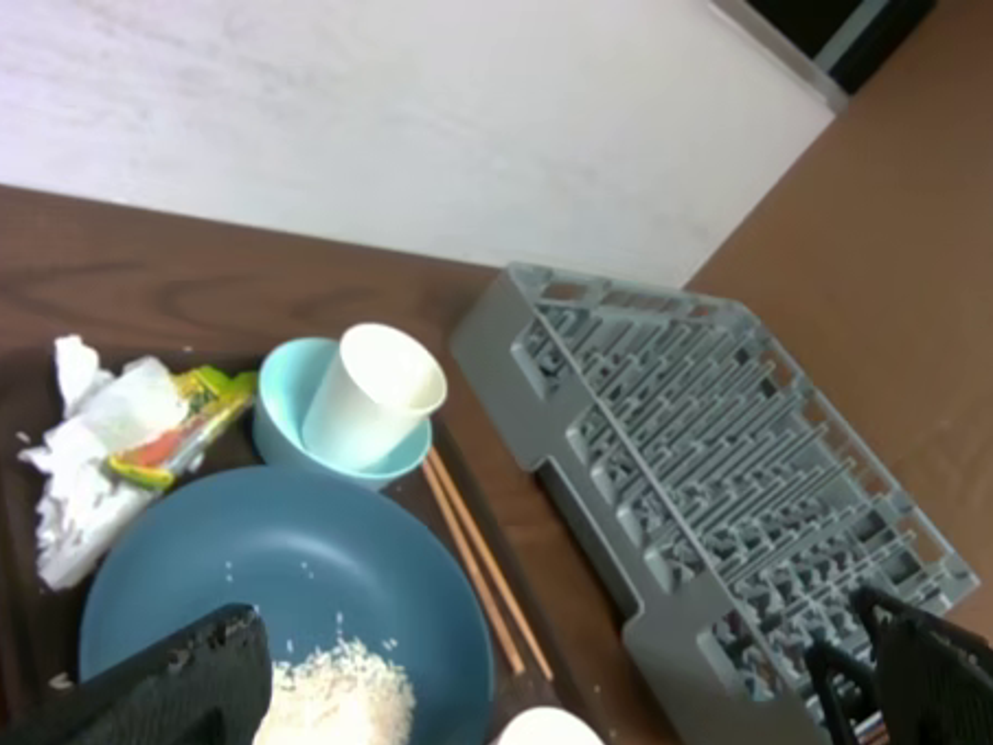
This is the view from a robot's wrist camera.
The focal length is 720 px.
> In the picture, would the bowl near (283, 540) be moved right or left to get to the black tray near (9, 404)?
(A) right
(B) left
B
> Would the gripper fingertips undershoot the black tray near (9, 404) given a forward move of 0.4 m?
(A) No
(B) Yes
A
